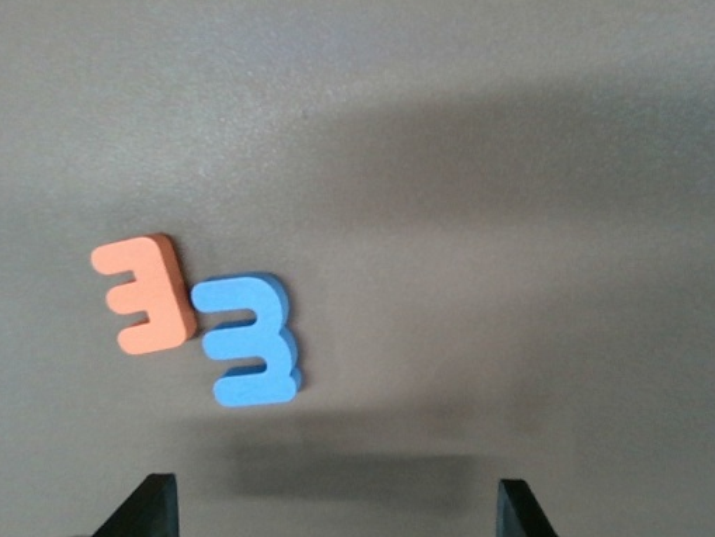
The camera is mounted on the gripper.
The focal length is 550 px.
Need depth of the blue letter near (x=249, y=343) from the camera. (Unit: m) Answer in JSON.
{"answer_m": 0.150}
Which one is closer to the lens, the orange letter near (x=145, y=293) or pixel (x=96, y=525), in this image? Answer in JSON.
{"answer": "orange letter near (x=145, y=293)"}
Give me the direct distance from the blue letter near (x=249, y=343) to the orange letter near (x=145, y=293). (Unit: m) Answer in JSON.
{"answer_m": 0.032}
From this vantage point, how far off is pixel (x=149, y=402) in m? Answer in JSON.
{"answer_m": 0.165}
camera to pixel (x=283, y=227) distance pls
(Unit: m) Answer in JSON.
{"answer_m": 0.149}
